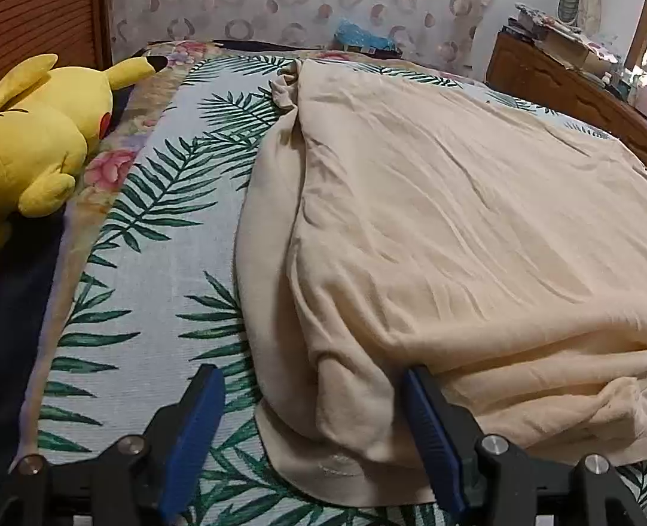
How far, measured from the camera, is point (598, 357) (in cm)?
11.9

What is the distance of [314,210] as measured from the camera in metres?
0.155

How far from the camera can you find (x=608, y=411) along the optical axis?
0.340ft

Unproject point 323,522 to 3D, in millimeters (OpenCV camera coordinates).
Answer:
(0, 81, 94)

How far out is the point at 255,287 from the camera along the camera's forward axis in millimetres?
145

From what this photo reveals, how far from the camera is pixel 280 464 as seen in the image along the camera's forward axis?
106 mm

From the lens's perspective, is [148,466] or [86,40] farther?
[86,40]

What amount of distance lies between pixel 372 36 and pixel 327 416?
2.155 metres

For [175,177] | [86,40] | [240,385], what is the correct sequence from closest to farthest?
[240,385] → [175,177] → [86,40]

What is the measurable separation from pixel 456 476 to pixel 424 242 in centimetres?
10.8

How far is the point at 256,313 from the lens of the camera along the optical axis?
0.138 meters

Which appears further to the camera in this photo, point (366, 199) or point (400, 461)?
point (366, 199)

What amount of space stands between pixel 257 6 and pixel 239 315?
6.805 ft

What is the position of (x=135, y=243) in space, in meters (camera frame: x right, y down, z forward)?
(-0.091, -0.010, 0.161)

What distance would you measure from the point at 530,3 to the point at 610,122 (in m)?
1.158

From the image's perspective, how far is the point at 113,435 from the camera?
10.1cm

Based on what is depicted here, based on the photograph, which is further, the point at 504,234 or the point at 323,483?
the point at 504,234

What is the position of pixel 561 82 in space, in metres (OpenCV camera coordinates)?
(1.229, -0.941, 1.438)

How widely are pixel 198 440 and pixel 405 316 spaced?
7.5 centimetres

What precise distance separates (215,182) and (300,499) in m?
0.167

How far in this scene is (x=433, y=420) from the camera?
0.086 metres

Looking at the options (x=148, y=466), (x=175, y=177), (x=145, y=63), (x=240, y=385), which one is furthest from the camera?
(x=145, y=63)

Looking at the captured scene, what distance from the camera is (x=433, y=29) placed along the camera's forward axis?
1.801 metres
